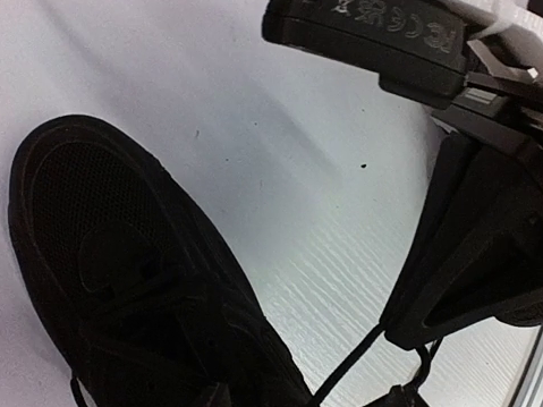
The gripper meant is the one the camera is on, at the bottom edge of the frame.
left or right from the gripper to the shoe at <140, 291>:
Left
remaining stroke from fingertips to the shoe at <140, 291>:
1.5 in
